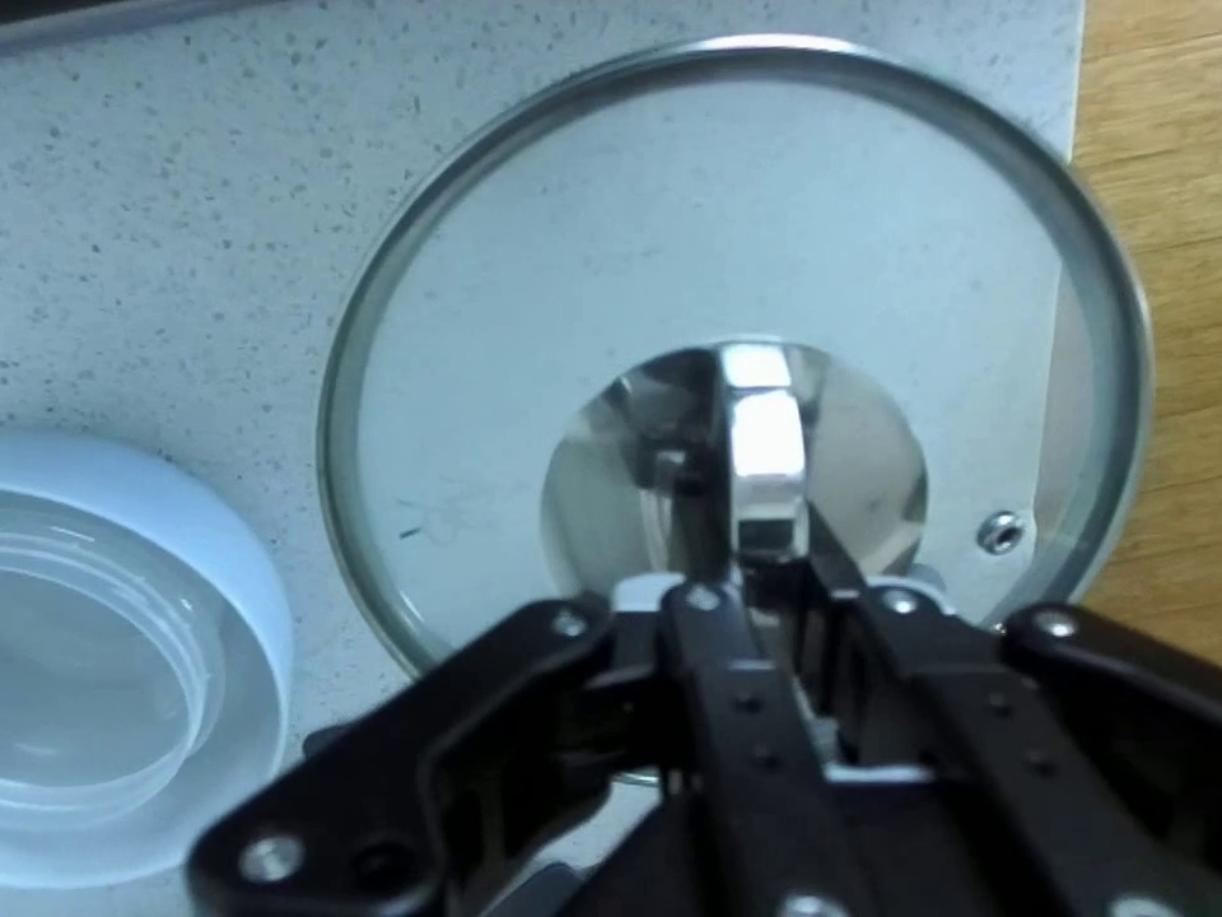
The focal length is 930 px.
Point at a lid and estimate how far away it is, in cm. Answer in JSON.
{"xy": [746, 189], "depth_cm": 18.7}
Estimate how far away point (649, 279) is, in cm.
19.3
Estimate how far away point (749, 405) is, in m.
0.157
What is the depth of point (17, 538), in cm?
27.6
